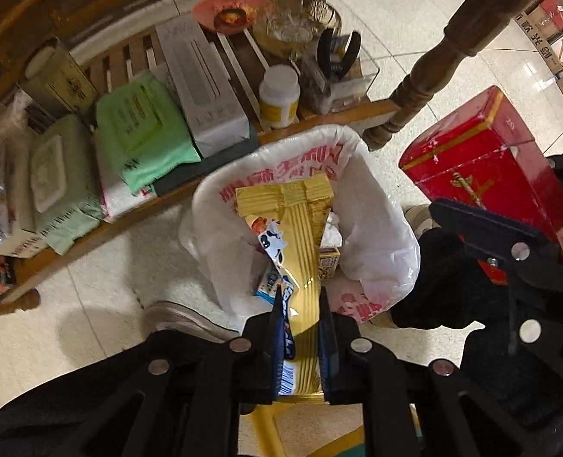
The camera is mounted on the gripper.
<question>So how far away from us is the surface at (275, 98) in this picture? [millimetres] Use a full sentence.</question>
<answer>The photo places the surface at (275, 98) at a depth of 279 millimeters.</answer>
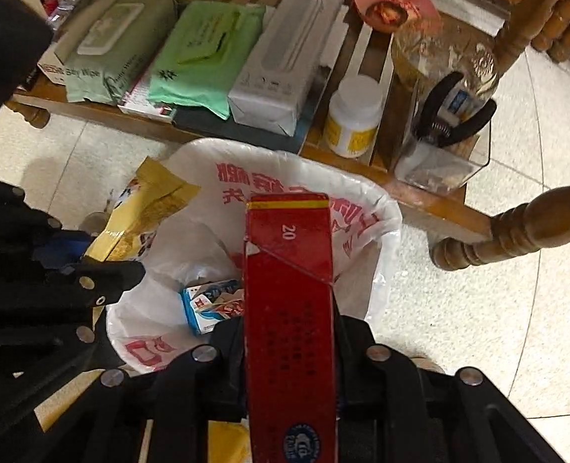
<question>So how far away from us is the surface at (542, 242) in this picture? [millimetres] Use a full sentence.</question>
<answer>The photo places the surface at (542, 242) at a depth of 225 millimeters.</answer>
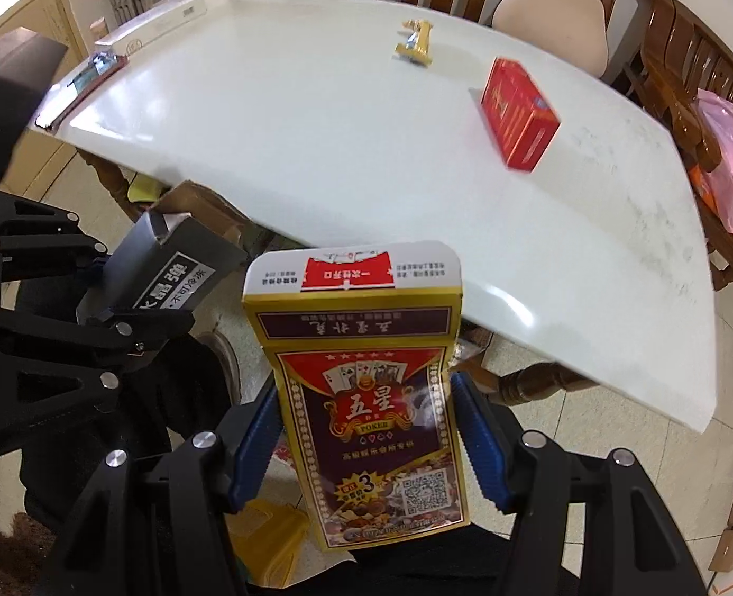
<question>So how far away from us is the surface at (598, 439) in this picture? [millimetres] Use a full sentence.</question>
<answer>The photo places the surface at (598, 439) at a depth of 622 millimeters.</answer>
